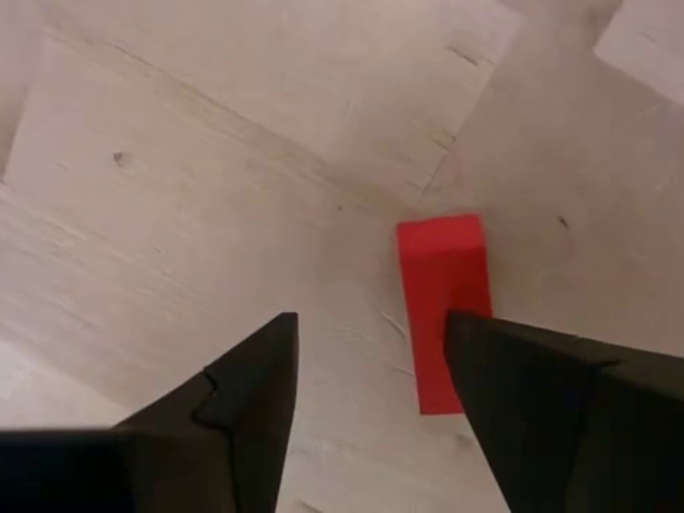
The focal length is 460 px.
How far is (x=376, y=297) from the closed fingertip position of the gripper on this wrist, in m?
0.011

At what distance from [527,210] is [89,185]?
0.358ft

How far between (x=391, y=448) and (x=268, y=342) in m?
0.063

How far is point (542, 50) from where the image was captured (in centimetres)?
9.7

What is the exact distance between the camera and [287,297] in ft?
0.394

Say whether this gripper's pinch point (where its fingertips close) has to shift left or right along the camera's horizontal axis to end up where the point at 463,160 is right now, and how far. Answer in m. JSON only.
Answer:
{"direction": "right", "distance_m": 0.019}

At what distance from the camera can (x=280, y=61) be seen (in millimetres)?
104

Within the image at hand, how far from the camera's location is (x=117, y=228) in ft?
0.397

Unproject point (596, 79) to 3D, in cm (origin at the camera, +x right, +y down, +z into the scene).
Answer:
(5.3, -3.7, 9.7)

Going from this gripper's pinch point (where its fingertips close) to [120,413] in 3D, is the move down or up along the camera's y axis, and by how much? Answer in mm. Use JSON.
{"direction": "down", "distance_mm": 30}

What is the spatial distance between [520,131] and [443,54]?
24mm

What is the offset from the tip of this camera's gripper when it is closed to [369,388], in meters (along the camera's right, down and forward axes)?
(-0.001, 0.017, 0.015)

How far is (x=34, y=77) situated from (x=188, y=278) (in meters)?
0.062

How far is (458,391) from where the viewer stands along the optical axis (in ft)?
0.332

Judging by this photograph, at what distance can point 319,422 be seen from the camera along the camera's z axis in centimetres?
13.0

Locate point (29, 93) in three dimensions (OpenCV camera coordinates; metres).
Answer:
(-0.079, -0.041, 0.114)

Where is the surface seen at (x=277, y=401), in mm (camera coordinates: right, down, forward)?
(-12, 26, 83)

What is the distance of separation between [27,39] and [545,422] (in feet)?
0.451

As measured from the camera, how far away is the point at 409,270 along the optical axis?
109 mm

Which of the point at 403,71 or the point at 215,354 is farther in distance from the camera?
the point at 215,354

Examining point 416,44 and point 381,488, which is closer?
point 416,44

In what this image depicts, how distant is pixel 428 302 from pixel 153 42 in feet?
0.291

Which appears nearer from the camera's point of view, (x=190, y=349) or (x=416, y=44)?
(x=416, y=44)

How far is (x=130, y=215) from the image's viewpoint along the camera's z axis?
11.9cm

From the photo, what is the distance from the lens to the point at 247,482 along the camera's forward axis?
6.7 cm
